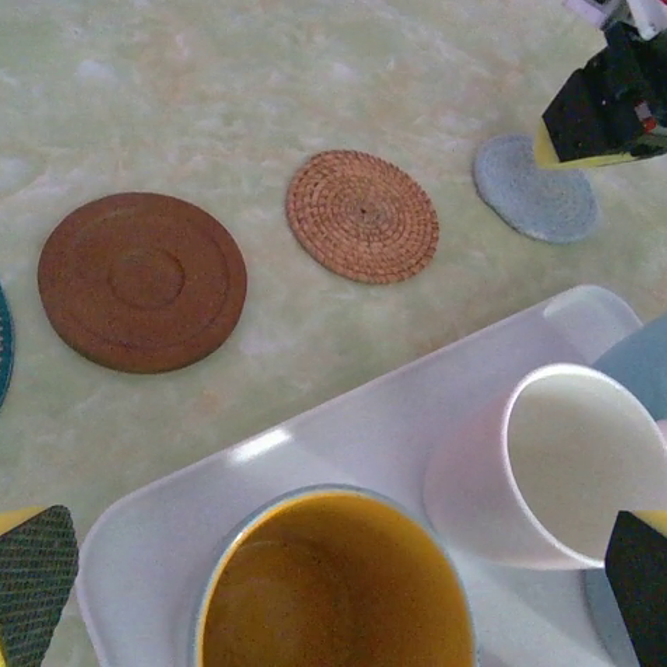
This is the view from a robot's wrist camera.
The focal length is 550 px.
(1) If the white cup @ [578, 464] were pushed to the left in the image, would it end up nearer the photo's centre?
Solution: yes
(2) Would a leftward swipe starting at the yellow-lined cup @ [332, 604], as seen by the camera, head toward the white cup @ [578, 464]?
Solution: no
